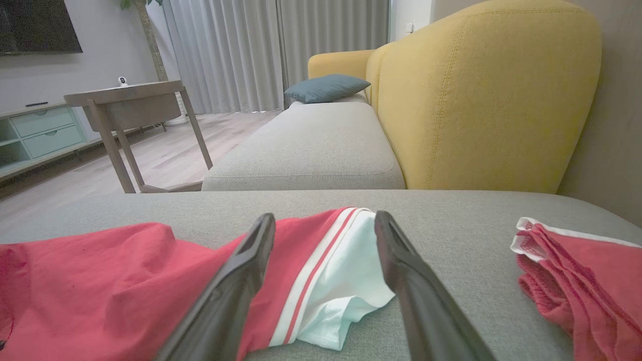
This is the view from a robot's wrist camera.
What's the camera depth reading for the spot at pixel (269, 311) in m? Roughly is fine. Return JSON.
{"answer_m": 0.20}

Which is the more faraway one, the blue pillow or the spot at pixel (225, 125)? Return JSON.
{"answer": "spot at pixel (225, 125)"}

Can you see the wooden side table? Return JSON.
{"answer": true}

What's the distance from my viewpoint to the garment at (101, 281) in m? Roughly is fine. Return JSON.
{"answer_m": 0.23}

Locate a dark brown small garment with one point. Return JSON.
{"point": null}

